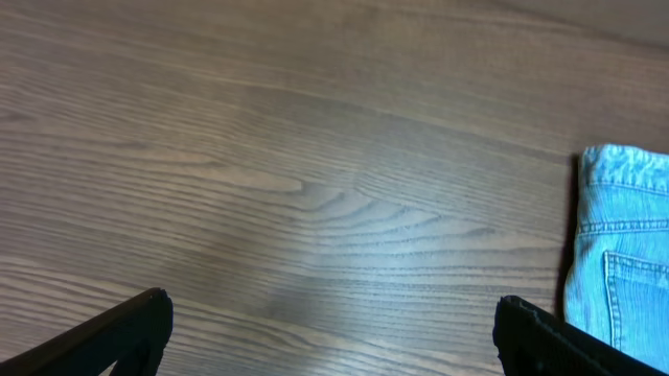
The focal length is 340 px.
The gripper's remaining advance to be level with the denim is 16.3 centimeters.
